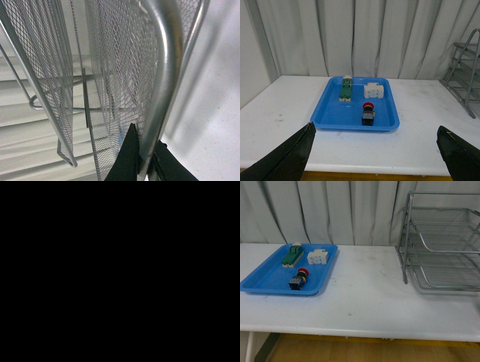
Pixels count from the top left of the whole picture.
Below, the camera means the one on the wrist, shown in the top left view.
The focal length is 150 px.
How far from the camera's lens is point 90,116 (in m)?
0.305

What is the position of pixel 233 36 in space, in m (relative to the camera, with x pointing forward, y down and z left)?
(0.107, -0.041, -0.082)

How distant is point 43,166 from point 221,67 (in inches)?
33.02

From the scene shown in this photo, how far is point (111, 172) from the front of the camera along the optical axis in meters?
0.062

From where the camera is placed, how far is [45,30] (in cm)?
17.5

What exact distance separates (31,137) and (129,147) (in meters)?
0.622

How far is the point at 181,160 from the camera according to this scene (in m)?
0.199

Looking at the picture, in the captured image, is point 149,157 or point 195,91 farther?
point 195,91

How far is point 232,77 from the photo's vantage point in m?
0.113

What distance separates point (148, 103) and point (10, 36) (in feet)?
0.293

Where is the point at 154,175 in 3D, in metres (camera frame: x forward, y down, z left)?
(0.072, 0.040, -0.017)

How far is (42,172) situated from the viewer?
0.737m

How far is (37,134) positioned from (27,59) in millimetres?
568

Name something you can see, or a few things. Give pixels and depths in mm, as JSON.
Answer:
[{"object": "rack", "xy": [165, 75], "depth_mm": 68}]

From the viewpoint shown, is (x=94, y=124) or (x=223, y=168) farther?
(x=94, y=124)

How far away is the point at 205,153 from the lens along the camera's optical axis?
15.5 centimetres

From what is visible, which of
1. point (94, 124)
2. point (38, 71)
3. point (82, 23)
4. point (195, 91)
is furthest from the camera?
point (82, 23)

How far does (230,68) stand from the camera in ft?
0.372
